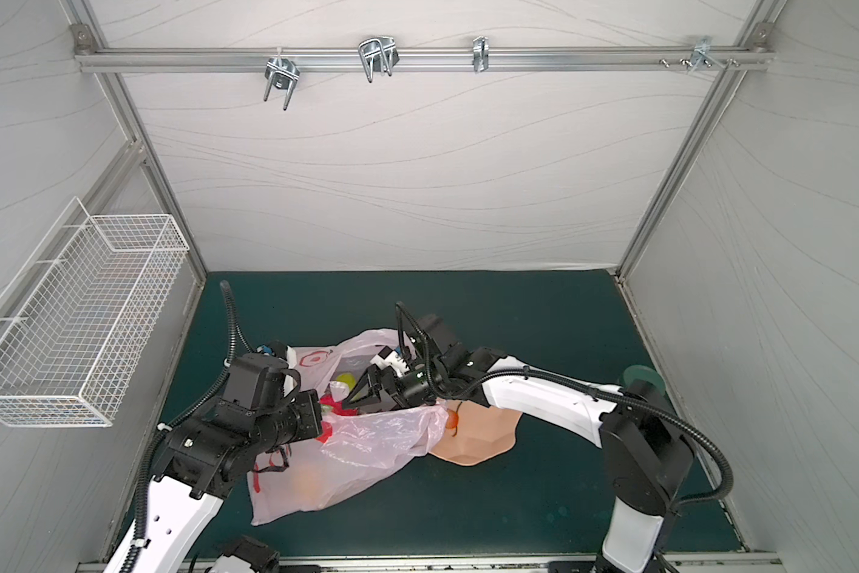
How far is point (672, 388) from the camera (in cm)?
107.2
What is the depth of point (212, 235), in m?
1.179
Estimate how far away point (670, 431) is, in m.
0.505
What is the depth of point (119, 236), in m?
0.806
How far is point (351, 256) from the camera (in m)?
1.227
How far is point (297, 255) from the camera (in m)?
1.234
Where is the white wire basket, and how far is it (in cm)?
(91, 298), 75.4 cm
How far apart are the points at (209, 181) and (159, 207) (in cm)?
13.5
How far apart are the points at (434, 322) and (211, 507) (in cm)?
39.2
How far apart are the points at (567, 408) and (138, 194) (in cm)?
99.2
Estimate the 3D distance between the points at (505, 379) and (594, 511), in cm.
42.4
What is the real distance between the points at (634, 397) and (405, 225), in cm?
77.8
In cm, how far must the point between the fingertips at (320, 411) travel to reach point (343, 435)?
5.7
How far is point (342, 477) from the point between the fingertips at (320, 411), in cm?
10.9
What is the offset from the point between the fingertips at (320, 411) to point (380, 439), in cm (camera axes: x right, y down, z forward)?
9.9, 3.9, -2.2
